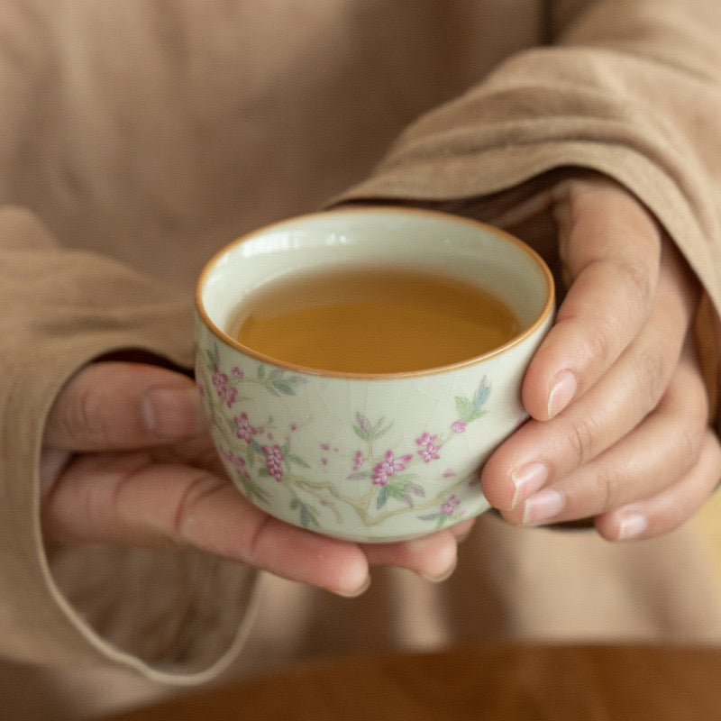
Q1. I want the one farther from the camera, the celadon glazed cup near (358, 415) or the spot at pixel (37, 368).
A1. The spot at pixel (37, 368)

Q2. From where this photo was taken, how far away is the spot at pixel (343, 577) in cm?
A2. 31.0 centimetres

Q3. Is the spot at pixel (117, 487) more than 30 centimetres from where the picture was taken? Write 1 for yes and 0 for no.
A3. 1

Q4. 60 centimetres — is the spot at pixel (396, 232) closer than that to the camera? Write 1 for yes and 0 for no.
A4. 1

